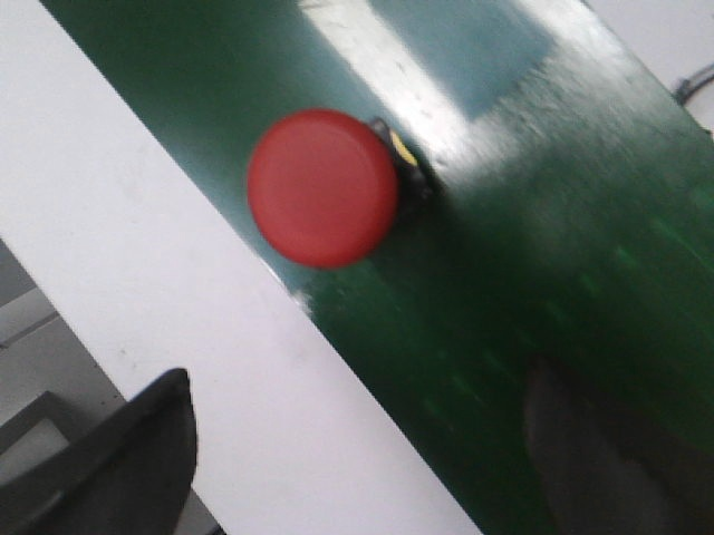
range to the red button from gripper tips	5 centimeters
